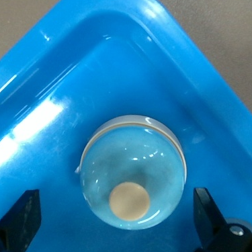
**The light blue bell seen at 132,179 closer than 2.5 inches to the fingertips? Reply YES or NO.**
YES

